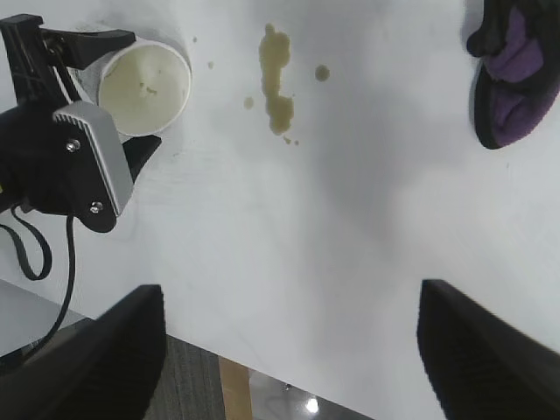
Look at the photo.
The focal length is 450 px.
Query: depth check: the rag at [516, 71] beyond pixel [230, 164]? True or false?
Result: False
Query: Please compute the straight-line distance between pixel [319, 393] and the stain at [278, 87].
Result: Around 26.4 centimeters
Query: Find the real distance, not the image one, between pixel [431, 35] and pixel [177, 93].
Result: Around 23.8 centimeters
